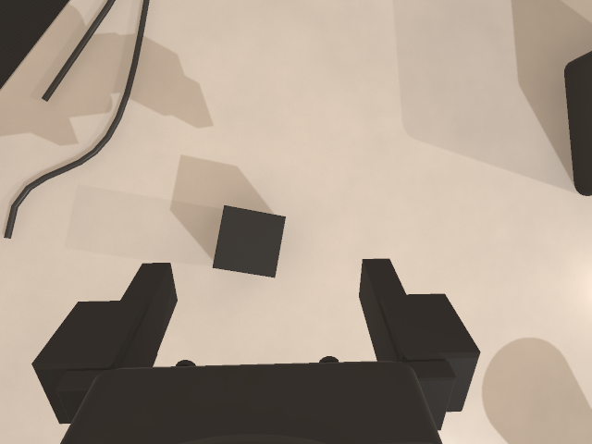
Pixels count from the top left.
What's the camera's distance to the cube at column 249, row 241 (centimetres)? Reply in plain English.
Its depth is about 19.9 cm.
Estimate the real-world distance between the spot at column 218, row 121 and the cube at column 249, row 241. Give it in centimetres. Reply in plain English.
Looks like 8.3 cm.
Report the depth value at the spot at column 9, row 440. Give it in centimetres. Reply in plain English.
Estimated at 20.6 cm.
